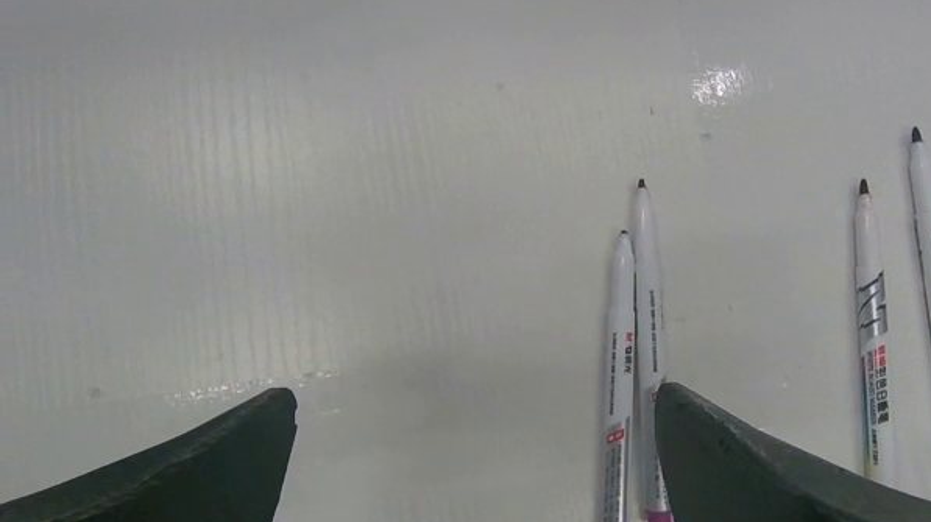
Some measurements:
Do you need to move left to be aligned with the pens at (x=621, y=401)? no
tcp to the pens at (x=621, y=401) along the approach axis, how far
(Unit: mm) Looks like 44 mm.
